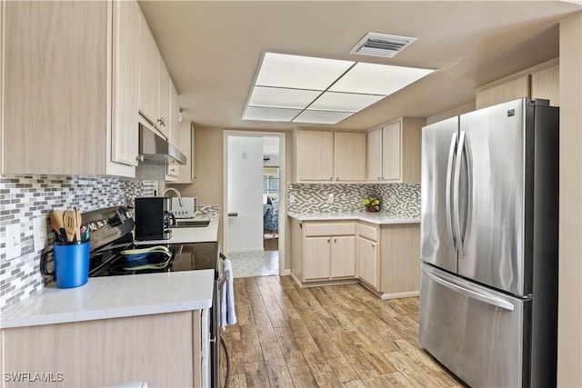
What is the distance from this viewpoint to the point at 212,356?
1.53 metres

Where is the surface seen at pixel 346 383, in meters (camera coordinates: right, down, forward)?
(0.36, 1.22, 2.02)

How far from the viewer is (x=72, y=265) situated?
1255mm

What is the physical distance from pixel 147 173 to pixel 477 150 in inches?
88.5

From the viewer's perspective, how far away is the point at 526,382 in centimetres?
163

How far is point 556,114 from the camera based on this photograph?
1.66 metres

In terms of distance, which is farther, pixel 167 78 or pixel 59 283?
pixel 167 78

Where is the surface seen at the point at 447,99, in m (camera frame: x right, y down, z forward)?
(1.42, -0.86, 2.83)

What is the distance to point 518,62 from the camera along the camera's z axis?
195cm

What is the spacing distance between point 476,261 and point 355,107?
179 centimetres

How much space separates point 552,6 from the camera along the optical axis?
4.49ft

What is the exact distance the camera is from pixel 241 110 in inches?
126

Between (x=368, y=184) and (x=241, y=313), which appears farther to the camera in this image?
(x=368, y=184)

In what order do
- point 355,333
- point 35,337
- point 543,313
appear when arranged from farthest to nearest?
point 355,333, point 543,313, point 35,337

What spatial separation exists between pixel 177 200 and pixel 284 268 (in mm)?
1761

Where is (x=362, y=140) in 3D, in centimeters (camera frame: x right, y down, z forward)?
(99, -74, 434)

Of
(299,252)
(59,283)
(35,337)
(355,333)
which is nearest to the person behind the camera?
(35,337)

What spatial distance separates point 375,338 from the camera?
8.55ft

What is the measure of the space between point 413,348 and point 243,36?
250 cm

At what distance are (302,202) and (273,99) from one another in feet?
6.51

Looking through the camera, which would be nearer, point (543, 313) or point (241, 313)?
point (543, 313)

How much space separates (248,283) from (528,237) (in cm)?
316

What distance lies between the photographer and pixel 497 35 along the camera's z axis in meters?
1.63
